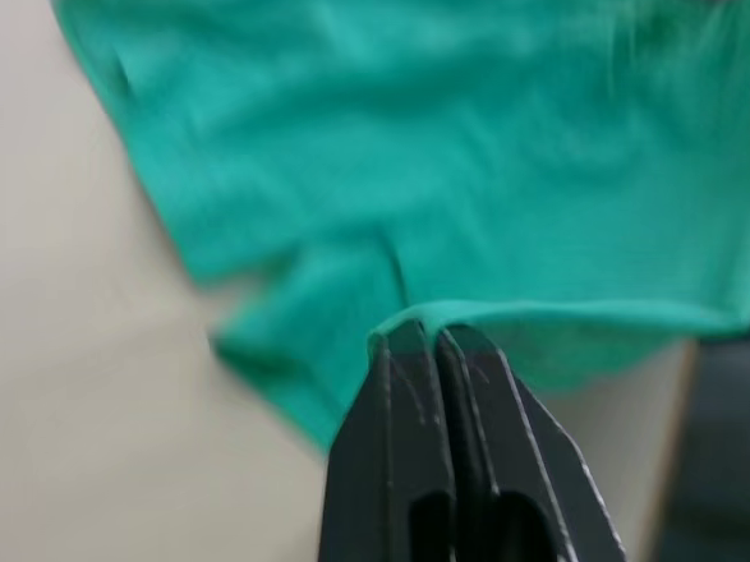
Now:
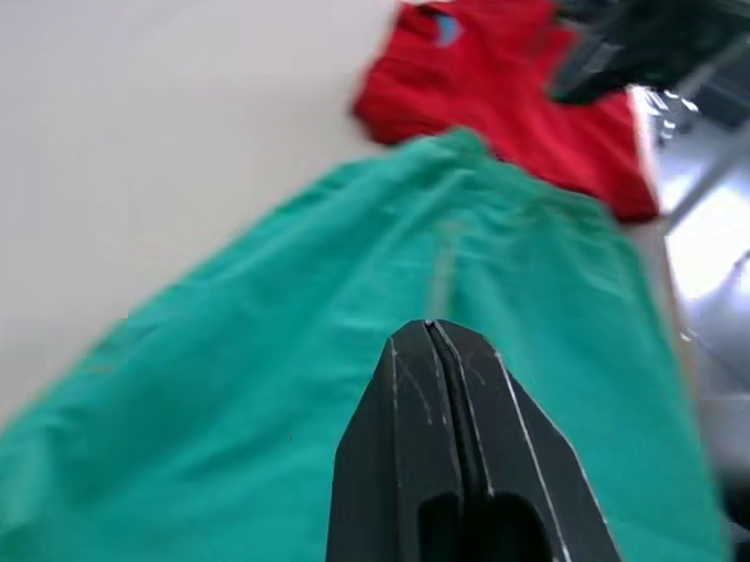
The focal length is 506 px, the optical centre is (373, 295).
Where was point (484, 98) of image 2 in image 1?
out of view
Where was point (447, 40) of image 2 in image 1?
out of view
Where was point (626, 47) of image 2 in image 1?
out of view
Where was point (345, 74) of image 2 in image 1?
out of view
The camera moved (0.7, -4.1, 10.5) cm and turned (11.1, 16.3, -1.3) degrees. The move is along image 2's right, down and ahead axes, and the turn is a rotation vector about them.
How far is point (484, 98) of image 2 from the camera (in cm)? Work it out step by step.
Match in image 1: out of view, so can't triangulate
Depth ≈ 37.3 cm
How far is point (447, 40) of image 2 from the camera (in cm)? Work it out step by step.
Match in image 1: out of view, so can't triangulate
Depth ≈ 42.0 cm
